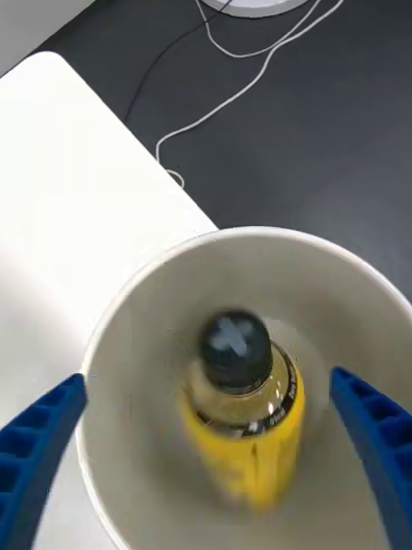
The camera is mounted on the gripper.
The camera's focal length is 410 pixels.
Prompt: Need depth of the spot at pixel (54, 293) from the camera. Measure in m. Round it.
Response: 0.50

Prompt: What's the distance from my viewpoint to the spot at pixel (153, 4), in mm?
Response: 1508

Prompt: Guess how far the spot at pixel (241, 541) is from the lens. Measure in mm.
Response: 257

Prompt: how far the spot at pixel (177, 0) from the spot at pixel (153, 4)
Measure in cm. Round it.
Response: 9

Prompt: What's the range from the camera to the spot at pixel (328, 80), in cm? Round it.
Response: 133

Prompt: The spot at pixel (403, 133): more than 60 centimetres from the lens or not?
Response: yes

